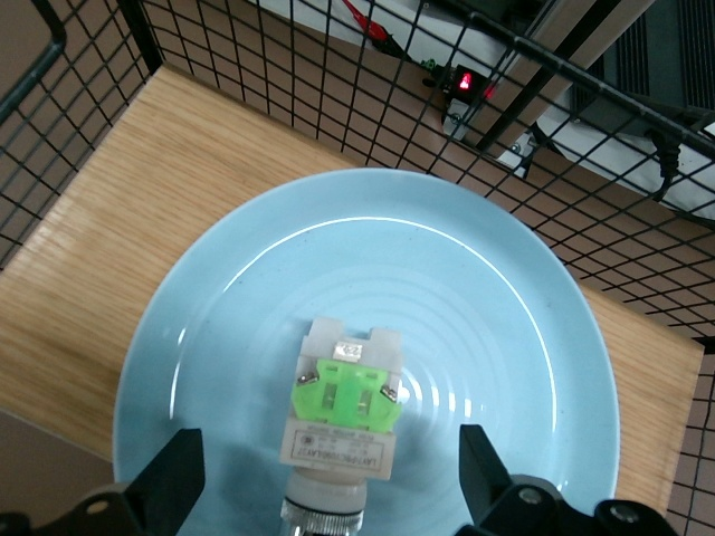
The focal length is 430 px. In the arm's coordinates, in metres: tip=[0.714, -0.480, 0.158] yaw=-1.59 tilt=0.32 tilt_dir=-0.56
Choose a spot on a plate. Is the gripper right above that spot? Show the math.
Plate: pixel (403, 251)
Where the gripper would land: (333, 436)
Gap right in the picture ~ 0.032 m
Gap up in the picture ~ 0.073 m
Picture right, in the arm's axes = (cos(yaw), sin(yaw)) = (cos(-1.59), sin(-1.59)) = (-0.019, -1.000)
Picture up, in the arm's axes = (-sin(yaw), cos(yaw)) = (1.000, -0.019)
Move = gap right * picture right + gap up * picture up = 0.032 * (-0.019, -1.000) + 0.073 * (1.000, -0.019) = (0.072, -0.033) m
New position = tip + move = (0.714, -0.480) + (0.072, -0.033) = (0.786, -0.513) m
Length of the move = sqrt(0.072**2 + (-0.033)**2) = 0.079 m
Lined up (within 0.02 m)? 0.079 >= 0.02, so no
